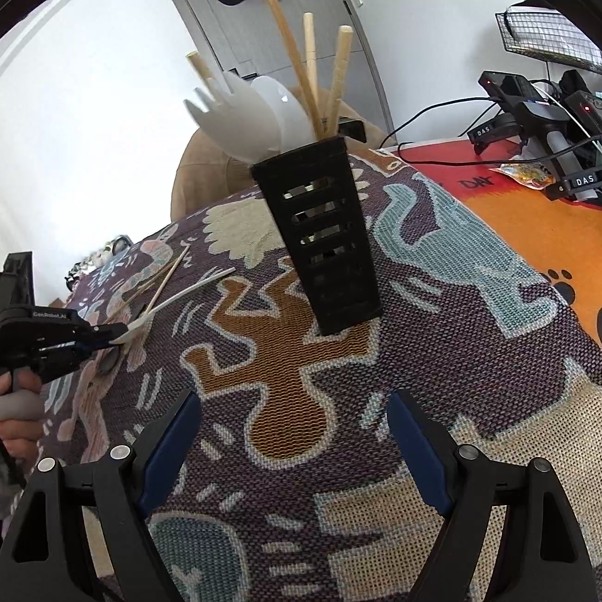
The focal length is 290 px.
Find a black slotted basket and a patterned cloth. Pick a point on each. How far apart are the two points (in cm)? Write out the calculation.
Black slotted basket: pixel (308, 184), depth ≈ 12.2 cm
Patterned cloth: pixel (295, 498), depth ≈ 12.6 cm
Difference across the image ≈ 15.5 cm
Depth difference = 12.6 - 12.2 = 0.4 cm
Distance = √(difference across the image² + depth difference²) = √(15.5² + 0.4²) = 15.5 cm
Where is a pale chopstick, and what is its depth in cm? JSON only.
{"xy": [303, 80], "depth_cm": 8.8}
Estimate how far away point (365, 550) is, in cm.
9.7
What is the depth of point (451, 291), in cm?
17.8
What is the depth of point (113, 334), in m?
0.251
